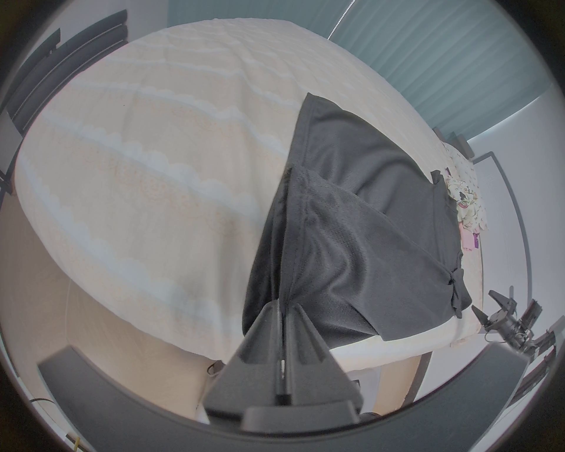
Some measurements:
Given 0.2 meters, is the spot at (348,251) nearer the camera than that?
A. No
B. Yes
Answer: B. Yes
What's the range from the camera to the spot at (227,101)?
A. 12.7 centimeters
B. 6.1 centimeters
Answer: A. 12.7 centimeters
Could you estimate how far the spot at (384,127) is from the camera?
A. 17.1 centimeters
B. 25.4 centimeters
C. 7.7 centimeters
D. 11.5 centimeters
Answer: B. 25.4 centimeters
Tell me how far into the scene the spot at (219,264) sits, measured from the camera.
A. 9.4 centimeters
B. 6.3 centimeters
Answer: A. 9.4 centimeters
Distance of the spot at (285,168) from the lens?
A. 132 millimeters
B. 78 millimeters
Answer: A. 132 millimeters
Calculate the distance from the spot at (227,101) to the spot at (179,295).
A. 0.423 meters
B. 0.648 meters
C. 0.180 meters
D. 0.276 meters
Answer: C. 0.180 meters
